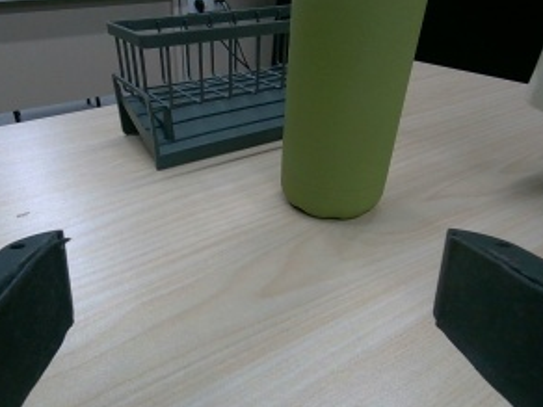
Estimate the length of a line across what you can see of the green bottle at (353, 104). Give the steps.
True size ~ 6.4 cm
Endpoints: (287, 100), (401, 107)
Size in pixels = sqrt((401 - 287)**2 + (107 - 100)**2) = 114 px
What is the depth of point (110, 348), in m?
0.18
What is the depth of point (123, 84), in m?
0.36
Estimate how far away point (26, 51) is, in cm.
138.0
